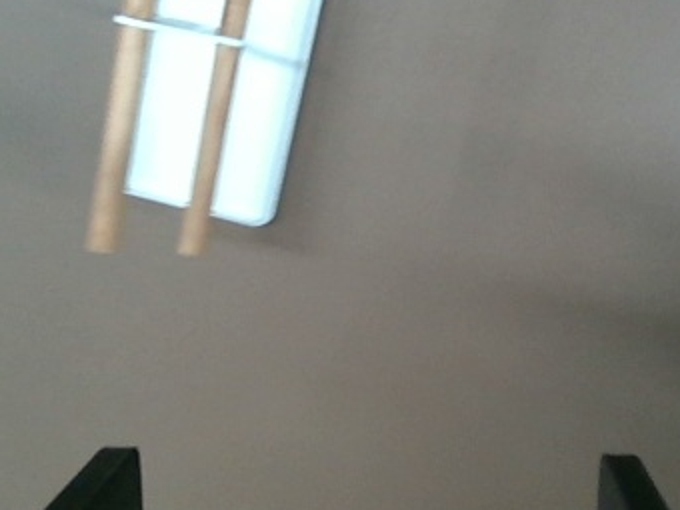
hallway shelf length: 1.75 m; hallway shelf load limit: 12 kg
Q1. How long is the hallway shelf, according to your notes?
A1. The hallway shelf is 1.75 m long.

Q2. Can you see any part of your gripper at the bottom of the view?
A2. Yes, two dark gripper tips show at the bottom.

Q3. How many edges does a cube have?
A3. Twelve edges

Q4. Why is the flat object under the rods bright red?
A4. It isn't red; it looks white or very pale blue.

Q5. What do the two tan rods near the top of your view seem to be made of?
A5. Probably wood

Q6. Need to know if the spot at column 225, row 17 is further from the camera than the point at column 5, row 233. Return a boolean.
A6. false

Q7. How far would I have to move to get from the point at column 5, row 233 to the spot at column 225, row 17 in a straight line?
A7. about 25.5 cm

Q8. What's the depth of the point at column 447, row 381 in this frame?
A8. about 54.6 cm

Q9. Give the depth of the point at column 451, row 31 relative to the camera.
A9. about 48.7 cm

